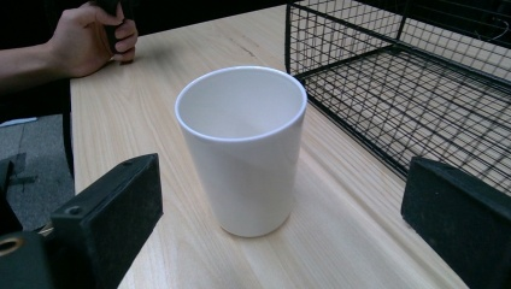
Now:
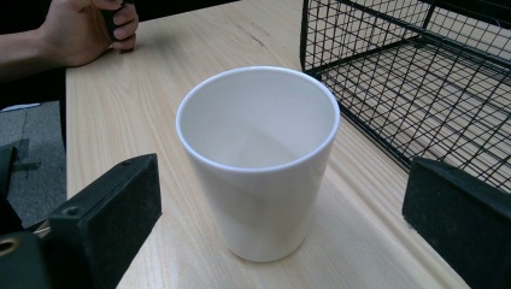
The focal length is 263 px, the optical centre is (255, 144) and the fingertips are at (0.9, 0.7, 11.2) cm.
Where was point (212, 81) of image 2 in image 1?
[205, 78]
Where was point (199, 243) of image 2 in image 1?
[195, 225]
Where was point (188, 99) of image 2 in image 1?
[184, 91]
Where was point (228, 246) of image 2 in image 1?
[220, 224]
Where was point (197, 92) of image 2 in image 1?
[191, 85]
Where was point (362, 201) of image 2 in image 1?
[343, 189]
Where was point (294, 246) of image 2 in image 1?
[279, 222]
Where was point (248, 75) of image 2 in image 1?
[234, 72]
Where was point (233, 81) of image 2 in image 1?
[222, 78]
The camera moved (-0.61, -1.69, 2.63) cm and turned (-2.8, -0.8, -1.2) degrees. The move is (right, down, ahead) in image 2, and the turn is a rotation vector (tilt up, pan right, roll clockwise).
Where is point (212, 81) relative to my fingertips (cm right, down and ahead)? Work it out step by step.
Same point in image 1: (205, 78)
Lens distortion: small
With the camera's turn undone = (205, 78) rotated by (2.8, 0.8, 1.2) degrees = (210, 63)
Disparity in y = 63 - 81 = -18 px
Pixels from centre = 63 - 144 = -81 px
Depth = (focal length * move down - pixels from centre * move ahead) / disparity = (263 * (-1.69) - (-81) * 2.63) / (-18) = (-444.47 - (-213.03)) / (-18) = -231.44 / (-18) = 12.9 cm
Right of the camera = (x - centre x) * depth / focal length = (212 - 255) * 12.9 / 263 = -2.1 cm
Down from the camera = (y - centre y) * depth / focal length = (81 - 144) * 12.9 / 263 = -3.1 cm
Offset = (right, down, depth) - fingertips = (-2.1, -3.1, 12.9) - (0.9, 0.7, 11.2) = (-3.0, -3.8, 1.7) cm
Between the fingers? no
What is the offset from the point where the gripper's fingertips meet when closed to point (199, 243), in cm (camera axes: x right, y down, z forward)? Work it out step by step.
Same point in image 1: (195, 225)
Lens distortion: small
With the camera's turn undone = (195, 225) rotated by (2.8, 0.8, 1.2) degrees = (198, 210)
Disparity in y = 210 - 243 = -33 px
Pixels from centre = 210 - 144 = 66 px
Depth = (focal length * move down - pixels from centre * move ahead) / disparity = (263 * (-1.69) - 66 * 2.63) / (-33) = (-444.47 - 173.58) / (-33) = -618.05 / (-33) = 18.7 cm
Right of the camera = (x - centre x) * depth / focal length = (199 - 255) * 18.7 / 263 = -4.0 cm
Down from the camera = (y - centre y) * depth / focal length = (243 - 144) * 18.7 / 263 = 7.0 cm
Offset = (right, down, depth) - fingertips = (-4.0, 7.0, 18.7) - (0.9, 0.7, 11.2) = (-4.9, 6.3, 7.5) cm
Between the fingers? no
